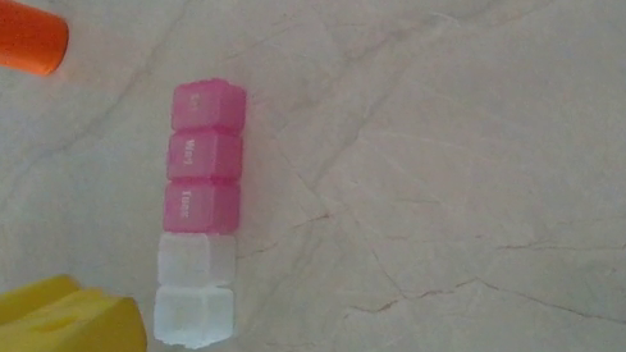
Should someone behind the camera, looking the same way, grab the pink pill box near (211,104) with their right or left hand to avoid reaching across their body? Left
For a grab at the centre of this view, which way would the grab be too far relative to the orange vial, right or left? Right
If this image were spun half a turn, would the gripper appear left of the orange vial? Yes
